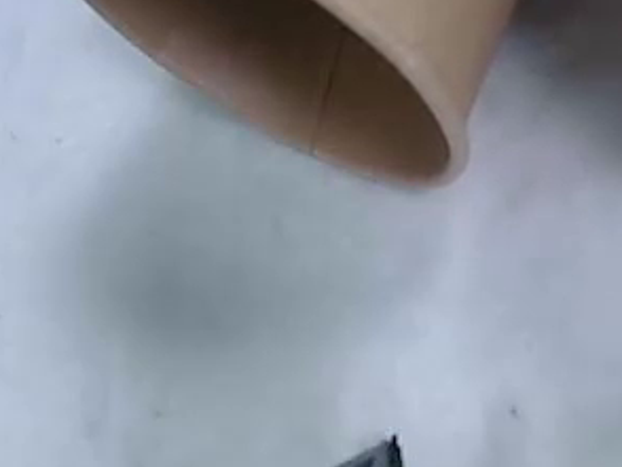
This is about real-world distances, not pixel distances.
Query: Please compute the straight-line distance between the point at column 130, row 387 and the point at column 77, row 45. A rough figure will do.
Result: 3 inches
Query: Tell me the distance between the camera and the point at column 77, row 45. A rough figure will do.
Result: 9 inches
Query: I want to know how far the point at column 443, row 305 is from the camera. A rough figure will do.
Result: 6 inches
Query: Do you think the point at column 17, row 100 or the point at column 441, row 197 is closer to the camera?
Result: the point at column 441, row 197
Query: Depth to the point at column 130, row 387, please. A rough figure will do.
Result: 7 inches
Query: What's the distance to the point at column 316, row 449 from the camera position? A rough figure will do.
Result: 7 inches
Query: the depth at the point at column 565, row 142? A rough figure will do.
Result: 6 inches
